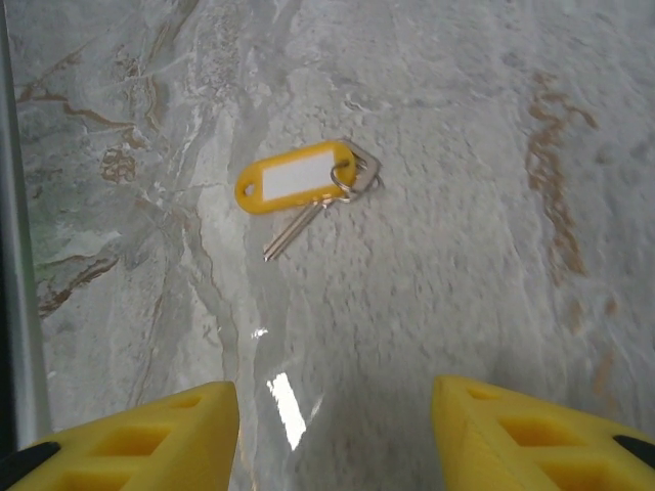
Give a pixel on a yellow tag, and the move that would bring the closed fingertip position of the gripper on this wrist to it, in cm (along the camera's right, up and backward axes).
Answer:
[295,179], offset (-1.3, 6.0, -5.5)

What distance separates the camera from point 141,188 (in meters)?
0.175

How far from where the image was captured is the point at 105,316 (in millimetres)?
159

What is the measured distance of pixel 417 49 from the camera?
0.507 feet

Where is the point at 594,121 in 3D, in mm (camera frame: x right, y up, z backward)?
(85, 40, -126)

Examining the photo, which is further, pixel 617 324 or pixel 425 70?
pixel 425 70

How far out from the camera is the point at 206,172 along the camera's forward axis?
0.546 feet

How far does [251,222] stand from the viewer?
0.499 ft

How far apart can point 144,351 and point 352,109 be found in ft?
0.396

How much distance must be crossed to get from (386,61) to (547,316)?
0.361 ft

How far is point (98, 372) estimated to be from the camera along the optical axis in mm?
151

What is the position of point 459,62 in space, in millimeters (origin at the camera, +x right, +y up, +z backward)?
(48, 68, -147)

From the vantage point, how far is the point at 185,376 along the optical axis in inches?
5.52

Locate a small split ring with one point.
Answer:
(345, 179)

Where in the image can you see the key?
(292, 231)

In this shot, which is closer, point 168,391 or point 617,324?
point 617,324

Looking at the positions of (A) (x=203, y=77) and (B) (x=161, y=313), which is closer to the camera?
(B) (x=161, y=313)

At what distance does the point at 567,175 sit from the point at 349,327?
0.083 metres

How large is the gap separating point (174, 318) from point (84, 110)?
130mm

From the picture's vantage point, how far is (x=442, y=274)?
125 mm
